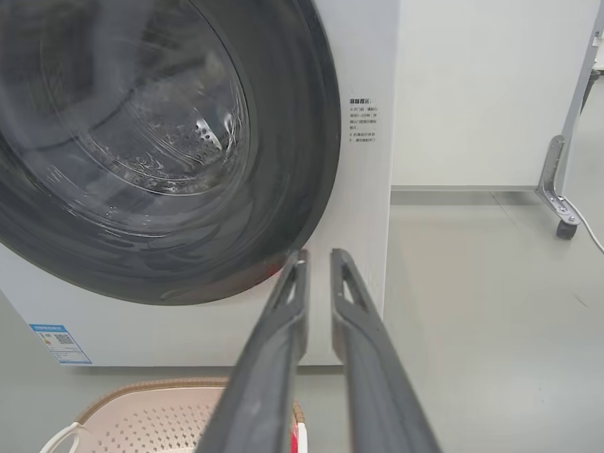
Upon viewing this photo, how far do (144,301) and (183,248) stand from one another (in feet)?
0.36

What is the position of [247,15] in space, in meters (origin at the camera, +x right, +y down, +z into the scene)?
(-0.050, -0.197, 0.336)

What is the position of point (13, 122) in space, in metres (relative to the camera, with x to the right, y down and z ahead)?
(-0.347, -0.125, 0.441)

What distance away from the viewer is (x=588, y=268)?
787mm

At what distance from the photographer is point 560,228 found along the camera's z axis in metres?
0.91

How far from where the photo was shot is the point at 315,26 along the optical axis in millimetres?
332

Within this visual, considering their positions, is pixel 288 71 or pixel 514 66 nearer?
pixel 288 71

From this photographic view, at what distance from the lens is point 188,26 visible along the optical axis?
37.7 centimetres

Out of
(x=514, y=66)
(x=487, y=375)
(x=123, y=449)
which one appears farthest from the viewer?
(x=514, y=66)

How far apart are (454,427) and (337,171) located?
452 millimetres

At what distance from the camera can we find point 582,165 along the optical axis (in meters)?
1.29

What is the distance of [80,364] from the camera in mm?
662

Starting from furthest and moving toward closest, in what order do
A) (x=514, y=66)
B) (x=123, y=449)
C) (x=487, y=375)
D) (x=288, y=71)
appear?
(x=514, y=66)
(x=487, y=375)
(x=123, y=449)
(x=288, y=71)

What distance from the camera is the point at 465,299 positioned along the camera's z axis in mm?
758

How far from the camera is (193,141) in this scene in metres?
0.46

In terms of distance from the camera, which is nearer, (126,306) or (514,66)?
(126,306)

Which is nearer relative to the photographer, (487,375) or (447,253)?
(487,375)

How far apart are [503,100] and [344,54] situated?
2.522ft

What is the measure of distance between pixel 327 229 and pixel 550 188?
0.93 m

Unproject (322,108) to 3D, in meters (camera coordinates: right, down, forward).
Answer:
(0.022, -0.123, 0.367)

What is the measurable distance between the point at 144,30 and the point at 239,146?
153 mm

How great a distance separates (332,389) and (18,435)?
1.812 feet

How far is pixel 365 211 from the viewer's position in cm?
44.9
